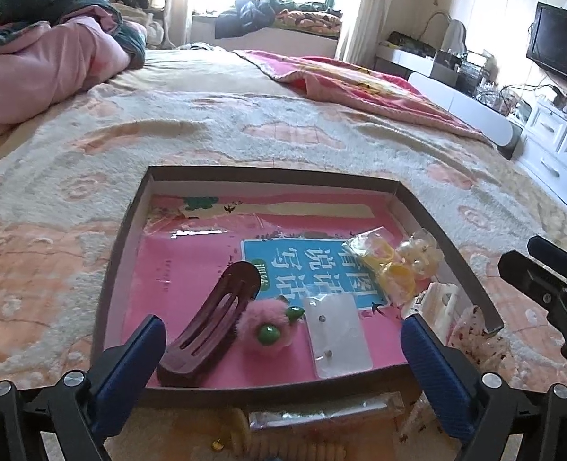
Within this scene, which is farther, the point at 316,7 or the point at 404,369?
the point at 316,7

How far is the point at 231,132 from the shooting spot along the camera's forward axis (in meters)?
0.461

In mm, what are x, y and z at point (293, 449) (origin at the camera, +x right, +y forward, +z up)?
(6, 125, -118)

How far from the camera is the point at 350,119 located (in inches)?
24.47

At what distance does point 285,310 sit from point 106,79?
3.008 ft

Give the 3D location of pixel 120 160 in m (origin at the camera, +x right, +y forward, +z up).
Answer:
(-0.228, 0.357, 0.100)

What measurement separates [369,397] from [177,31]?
2.672 metres

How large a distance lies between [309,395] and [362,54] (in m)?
2.985

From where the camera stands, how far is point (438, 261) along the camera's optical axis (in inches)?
10.09

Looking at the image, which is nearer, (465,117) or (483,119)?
(483,119)

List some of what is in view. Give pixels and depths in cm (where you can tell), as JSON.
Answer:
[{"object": "pink pompom tie", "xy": [268, 326]}, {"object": "clear earring bag", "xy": [339, 335]}, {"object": "yellow ring bag", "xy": [391, 264]}, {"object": "wooden bead bracelet", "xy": [296, 451]}, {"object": "clear packet", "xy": [320, 413]}, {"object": "maroon hair clip", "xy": [211, 328], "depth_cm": 18.2}]

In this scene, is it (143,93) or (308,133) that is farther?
(143,93)

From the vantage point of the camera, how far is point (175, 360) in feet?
0.487

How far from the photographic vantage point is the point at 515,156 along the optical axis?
4.174 feet

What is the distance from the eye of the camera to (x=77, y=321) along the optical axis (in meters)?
0.171

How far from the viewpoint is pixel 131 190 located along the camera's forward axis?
31.1cm

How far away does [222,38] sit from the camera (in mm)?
2172

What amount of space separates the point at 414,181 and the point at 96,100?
68.4 cm
